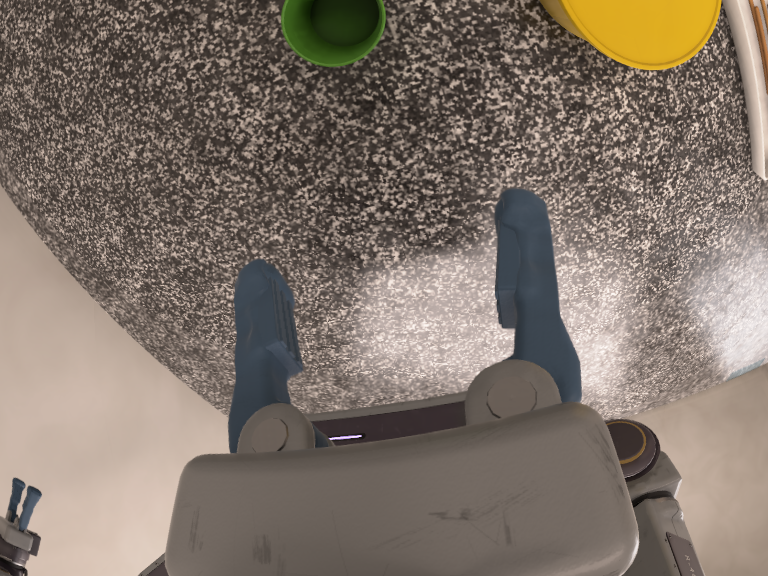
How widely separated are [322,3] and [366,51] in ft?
0.357

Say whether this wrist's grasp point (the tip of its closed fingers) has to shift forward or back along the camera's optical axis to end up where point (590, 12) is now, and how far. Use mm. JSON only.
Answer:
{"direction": "forward", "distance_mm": 100}

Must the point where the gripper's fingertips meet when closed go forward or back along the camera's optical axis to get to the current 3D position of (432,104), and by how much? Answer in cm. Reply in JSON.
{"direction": "forward", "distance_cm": 25.9}

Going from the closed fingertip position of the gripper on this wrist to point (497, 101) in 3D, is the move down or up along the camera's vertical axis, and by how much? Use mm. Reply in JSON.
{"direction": "up", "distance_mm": 200}

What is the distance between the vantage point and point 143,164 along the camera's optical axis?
425mm

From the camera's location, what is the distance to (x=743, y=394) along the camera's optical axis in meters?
2.583

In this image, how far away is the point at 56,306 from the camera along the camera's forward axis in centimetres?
71.3

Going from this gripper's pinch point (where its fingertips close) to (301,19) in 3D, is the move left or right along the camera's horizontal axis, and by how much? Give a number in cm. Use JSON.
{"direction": "left", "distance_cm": 7.9}

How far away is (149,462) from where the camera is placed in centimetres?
88.4

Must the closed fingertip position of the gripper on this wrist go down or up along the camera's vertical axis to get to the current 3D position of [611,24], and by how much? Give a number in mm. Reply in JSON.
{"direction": "up", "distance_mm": 222}

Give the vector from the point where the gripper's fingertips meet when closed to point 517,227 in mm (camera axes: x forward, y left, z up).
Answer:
(-27, -36, 3)

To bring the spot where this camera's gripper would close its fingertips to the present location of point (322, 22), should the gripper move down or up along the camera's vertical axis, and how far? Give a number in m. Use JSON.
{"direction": "up", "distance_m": 0.259}

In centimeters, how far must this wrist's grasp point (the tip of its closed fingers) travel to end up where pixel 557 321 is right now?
6.5

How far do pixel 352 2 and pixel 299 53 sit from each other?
10.3cm

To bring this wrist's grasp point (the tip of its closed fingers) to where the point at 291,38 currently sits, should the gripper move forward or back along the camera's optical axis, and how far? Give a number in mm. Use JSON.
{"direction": "forward", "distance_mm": 135}

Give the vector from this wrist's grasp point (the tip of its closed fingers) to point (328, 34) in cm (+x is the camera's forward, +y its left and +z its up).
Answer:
(19.5, 5.8, 24.9)

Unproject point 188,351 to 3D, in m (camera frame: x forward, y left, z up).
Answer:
(0.737, 0.436, -0.141)

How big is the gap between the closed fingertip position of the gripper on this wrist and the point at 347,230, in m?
0.396

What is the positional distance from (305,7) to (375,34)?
78 millimetres

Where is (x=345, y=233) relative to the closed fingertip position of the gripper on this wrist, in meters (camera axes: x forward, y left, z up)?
(0.390, 0.055, 0.063)
